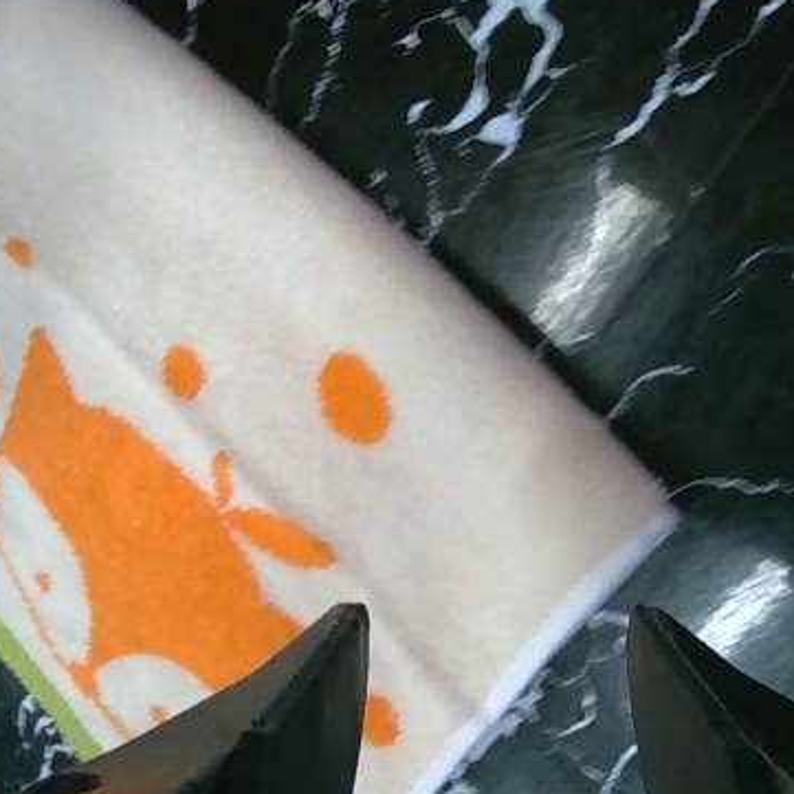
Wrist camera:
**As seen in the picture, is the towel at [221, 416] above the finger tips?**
yes

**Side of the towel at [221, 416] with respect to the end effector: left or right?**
left

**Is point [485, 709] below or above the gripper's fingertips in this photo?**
below

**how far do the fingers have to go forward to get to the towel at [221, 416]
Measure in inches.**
4.0

